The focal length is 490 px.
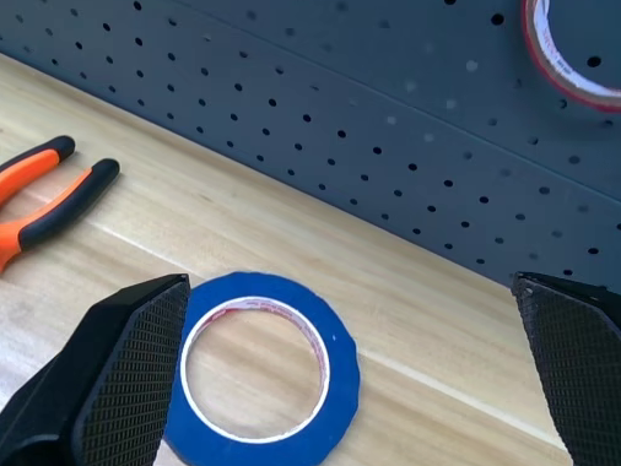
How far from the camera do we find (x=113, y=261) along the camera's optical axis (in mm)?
285

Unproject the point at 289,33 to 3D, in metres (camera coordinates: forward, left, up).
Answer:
(0.278, 0.012, 0.114)

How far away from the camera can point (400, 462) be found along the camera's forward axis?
25.0cm

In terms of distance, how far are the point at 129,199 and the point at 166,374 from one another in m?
0.25

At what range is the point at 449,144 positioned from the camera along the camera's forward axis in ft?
0.93

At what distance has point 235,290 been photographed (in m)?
0.28

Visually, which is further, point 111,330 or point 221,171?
point 221,171

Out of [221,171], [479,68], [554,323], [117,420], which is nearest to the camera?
[117,420]

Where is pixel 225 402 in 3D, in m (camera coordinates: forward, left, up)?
(0.251, 0.044, -0.089)

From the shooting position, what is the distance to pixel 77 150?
13.03 inches

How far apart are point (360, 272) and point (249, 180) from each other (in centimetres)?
10.5

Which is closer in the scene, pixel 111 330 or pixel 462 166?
pixel 111 330

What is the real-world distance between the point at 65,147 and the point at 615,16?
0.31 m

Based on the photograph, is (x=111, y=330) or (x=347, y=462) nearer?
(x=111, y=330)

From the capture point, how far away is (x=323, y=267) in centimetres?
32.3

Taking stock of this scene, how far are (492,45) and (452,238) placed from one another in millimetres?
144

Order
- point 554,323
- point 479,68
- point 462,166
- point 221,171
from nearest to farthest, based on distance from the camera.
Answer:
point 554,323 < point 479,68 < point 462,166 < point 221,171

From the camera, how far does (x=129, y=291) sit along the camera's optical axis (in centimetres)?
8.8

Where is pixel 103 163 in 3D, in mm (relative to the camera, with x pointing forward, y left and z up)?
(311, 133, 45)

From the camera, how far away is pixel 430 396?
27.8 centimetres

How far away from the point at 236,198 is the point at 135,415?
27.8cm

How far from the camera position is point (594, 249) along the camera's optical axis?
0.978ft

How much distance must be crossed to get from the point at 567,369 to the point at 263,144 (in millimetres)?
286
